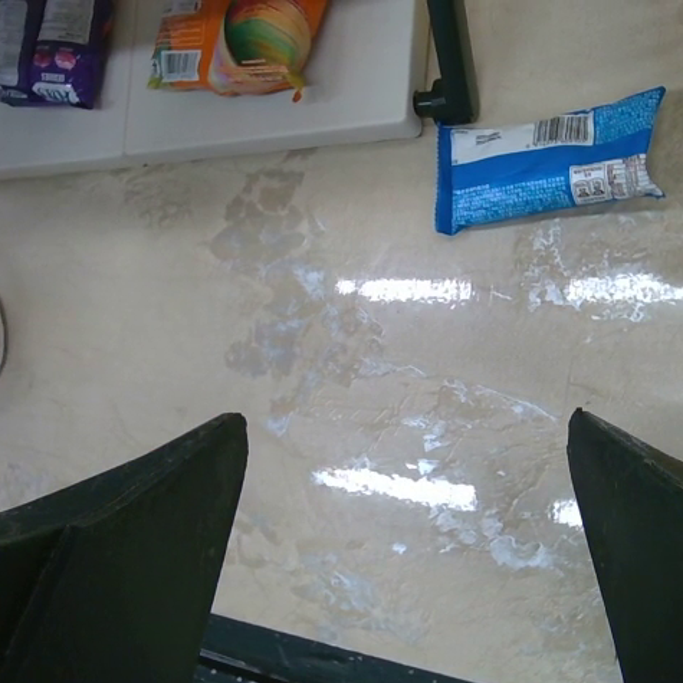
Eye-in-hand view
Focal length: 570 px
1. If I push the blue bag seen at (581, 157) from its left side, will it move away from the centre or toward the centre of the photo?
away from the centre
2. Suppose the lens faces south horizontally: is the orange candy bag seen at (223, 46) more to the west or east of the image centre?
east
